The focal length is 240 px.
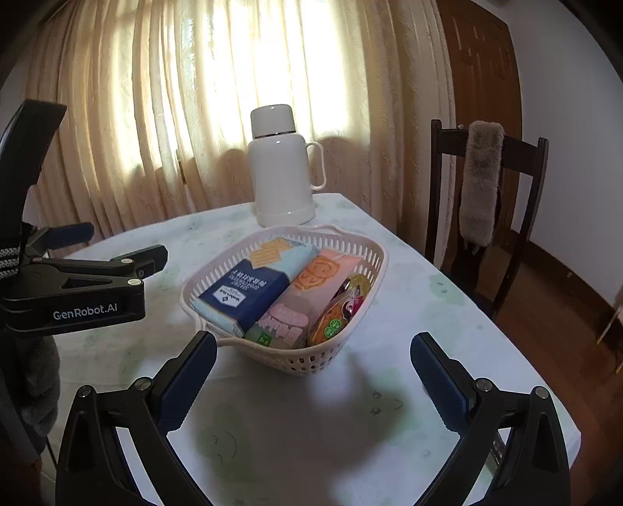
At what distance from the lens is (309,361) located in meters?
0.142

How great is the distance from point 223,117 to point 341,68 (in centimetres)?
55.0

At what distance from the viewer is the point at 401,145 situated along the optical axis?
102.7 centimetres

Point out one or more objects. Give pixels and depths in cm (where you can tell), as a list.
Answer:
- dark chair (518, 154)
- white lattice basket (186, 290): 19.3 cm
- colourful snack packet (345, 310): 17.3 cm
- pink box (312, 288): 18.9 cm
- white thermos jug (282, 167): 41.9 cm
- blue cracker box (243, 294): 18.4 cm

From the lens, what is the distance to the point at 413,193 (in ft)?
3.715

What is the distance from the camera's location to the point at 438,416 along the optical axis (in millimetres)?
136

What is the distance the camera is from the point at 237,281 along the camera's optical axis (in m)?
0.197

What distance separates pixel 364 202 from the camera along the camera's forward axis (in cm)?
112.8

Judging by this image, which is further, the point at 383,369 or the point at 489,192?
the point at 489,192

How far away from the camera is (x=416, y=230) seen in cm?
120.0

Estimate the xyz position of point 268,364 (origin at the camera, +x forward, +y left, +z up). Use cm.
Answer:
(18.5, 3.6, -8.5)

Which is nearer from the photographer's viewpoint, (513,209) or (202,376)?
(202,376)

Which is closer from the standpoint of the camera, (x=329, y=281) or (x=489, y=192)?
(x=329, y=281)

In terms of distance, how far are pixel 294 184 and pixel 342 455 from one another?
0.427 m

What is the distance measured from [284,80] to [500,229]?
201.2 cm

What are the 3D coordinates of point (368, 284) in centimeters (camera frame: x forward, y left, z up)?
(22.6, -5.4, -2.0)

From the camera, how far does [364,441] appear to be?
132mm

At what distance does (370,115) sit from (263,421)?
3.683 feet
